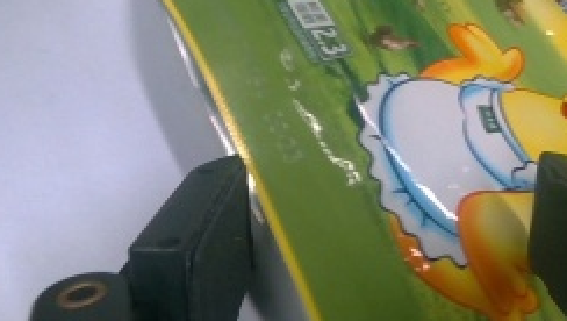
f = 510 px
Q1. How far away from the viewer does the spot at pixel (145,261) sit?
1. 105 millimetres
2. 64 millimetres
3. 282 millimetres
4. 172 millimetres
A1. 2.

Q2. Compute the depth of the spot at pixel (121,133) in camera coordinates.
1. 513 millimetres
2. 1070 millimetres
3. 118 millimetres
4. 246 millimetres
A2. 3.

Q3. what is distance of the spot at pixel (261,31) to the camera
1. 115 millimetres
2. 69 millimetres
A3. 1.

